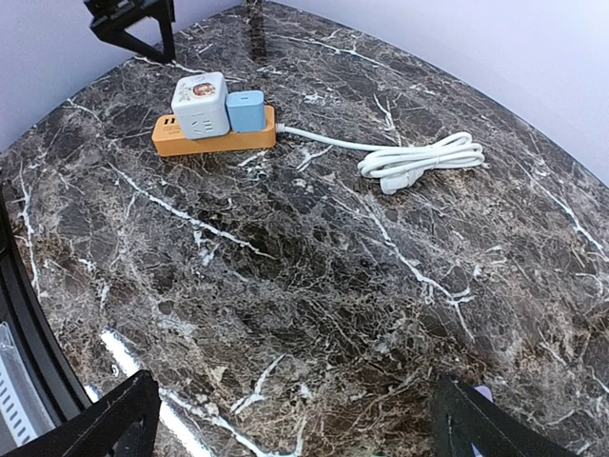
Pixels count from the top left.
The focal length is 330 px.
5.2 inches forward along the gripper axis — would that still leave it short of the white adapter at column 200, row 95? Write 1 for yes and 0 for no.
1
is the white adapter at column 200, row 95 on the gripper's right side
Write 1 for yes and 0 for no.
0
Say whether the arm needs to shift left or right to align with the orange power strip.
left
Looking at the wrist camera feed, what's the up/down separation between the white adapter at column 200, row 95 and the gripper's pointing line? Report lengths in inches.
up 3.1 inches
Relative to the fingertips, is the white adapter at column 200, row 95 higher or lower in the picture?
higher
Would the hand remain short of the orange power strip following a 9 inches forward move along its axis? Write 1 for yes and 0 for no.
1
